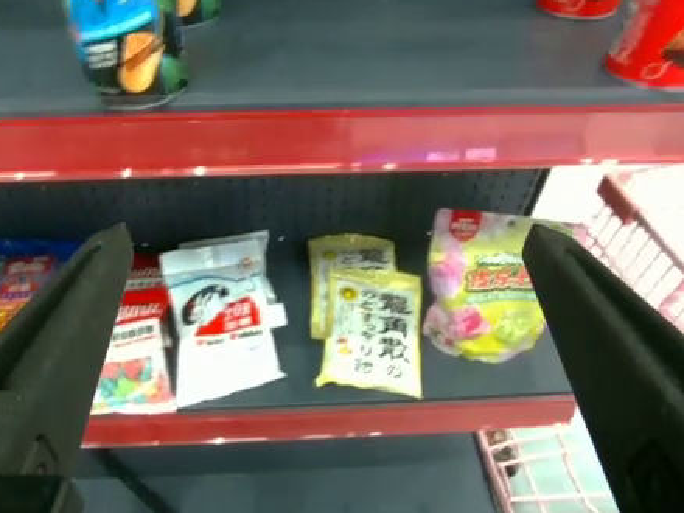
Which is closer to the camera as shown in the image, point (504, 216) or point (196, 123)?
point (196, 123)

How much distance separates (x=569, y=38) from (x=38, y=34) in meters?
0.439

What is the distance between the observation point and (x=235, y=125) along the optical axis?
0.328 meters

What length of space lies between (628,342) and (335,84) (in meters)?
0.298

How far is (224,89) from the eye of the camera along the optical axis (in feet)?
1.118

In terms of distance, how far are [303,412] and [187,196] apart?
1.179ft

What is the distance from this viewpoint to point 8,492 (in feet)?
0.188

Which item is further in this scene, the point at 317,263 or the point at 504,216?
the point at 317,263

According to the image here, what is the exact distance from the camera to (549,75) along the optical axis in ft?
1.260

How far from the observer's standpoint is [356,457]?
1015mm

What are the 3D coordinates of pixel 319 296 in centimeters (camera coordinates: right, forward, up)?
(-3.5, 74.8, -5.8)

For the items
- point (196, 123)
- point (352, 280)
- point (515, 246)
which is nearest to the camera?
point (196, 123)

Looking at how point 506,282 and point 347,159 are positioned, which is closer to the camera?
point 347,159

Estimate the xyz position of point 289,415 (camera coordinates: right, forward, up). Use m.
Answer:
(-0.068, 0.645, -0.203)

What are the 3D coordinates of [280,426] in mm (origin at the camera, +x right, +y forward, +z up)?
(-80, 651, -219)

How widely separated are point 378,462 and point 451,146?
0.812 metres

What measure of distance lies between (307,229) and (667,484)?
755mm

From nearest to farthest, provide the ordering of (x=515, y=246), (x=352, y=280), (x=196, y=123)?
(x=196, y=123) → (x=515, y=246) → (x=352, y=280)

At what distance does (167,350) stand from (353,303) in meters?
0.263

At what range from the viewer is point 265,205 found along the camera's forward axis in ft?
2.573

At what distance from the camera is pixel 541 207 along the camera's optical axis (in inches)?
33.02

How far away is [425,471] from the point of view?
1.011m

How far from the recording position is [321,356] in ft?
2.277
